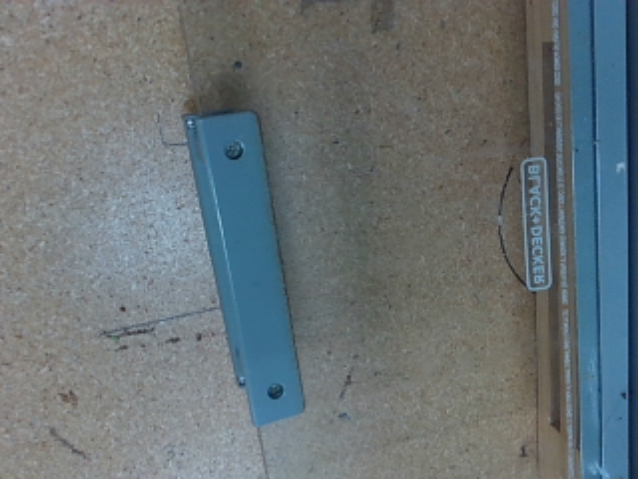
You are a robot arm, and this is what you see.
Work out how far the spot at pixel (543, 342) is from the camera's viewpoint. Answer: About 13.8 in
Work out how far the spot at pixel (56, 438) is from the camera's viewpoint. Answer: About 12.2 in
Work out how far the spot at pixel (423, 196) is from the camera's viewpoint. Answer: About 12.7 in
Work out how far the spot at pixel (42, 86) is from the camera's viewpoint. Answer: About 10.7 in
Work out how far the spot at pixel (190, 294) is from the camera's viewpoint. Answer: About 12.1 in
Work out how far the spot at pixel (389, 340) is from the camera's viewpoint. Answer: About 13.3 in
